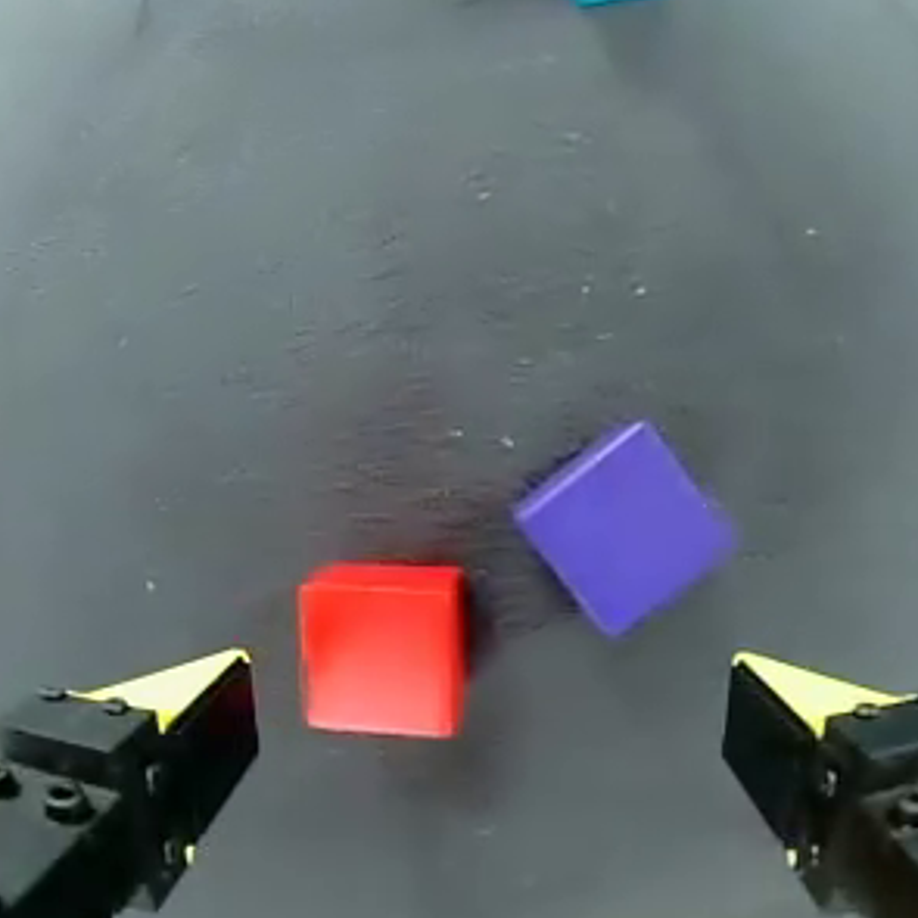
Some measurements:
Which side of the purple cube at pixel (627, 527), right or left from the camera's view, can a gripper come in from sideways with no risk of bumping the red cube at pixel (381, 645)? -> Right.
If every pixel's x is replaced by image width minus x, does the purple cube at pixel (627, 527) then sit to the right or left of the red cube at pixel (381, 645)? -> Left.
